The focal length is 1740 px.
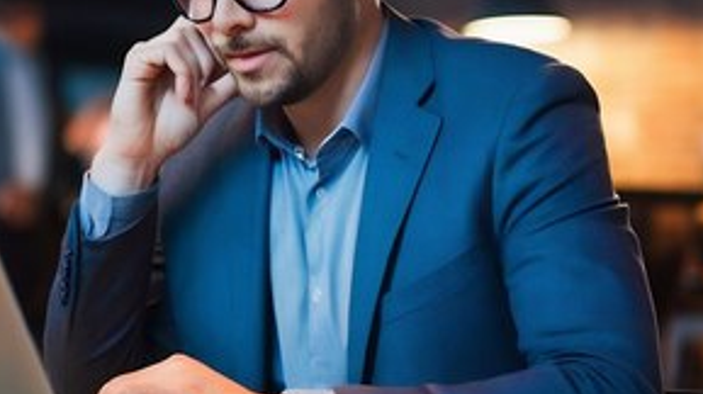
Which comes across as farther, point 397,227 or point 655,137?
point 655,137

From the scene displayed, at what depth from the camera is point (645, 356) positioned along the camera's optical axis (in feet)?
5.67

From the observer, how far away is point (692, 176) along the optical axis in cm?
1001

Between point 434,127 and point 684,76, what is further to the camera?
point 684,76

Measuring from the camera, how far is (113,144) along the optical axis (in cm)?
207

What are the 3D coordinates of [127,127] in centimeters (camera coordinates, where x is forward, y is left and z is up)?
(209, 27, 8)

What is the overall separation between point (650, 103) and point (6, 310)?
9.11 m

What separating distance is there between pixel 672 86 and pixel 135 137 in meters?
8.29

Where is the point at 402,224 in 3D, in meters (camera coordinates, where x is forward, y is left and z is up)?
(1.93, -0.06, -0.03)

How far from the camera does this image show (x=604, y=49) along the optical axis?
407 inches

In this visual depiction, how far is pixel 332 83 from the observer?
2.09m

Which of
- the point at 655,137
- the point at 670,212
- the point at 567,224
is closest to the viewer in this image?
the point at 567,224

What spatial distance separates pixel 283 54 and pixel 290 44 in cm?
1

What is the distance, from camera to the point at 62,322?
2.05 m

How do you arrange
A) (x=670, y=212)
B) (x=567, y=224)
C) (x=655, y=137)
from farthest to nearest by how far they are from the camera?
(x=655, y=137) > (x=670, y=212) > (x=567, y=224)

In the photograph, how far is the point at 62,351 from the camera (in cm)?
205

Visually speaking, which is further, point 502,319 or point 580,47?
point 580,47

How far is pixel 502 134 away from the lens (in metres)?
1.92

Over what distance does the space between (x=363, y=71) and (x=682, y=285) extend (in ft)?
17.6

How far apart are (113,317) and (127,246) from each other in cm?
9

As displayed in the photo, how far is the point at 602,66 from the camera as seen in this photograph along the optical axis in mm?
10333

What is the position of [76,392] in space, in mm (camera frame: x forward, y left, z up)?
(2057, 325, -232)

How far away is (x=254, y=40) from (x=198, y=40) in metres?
0.20
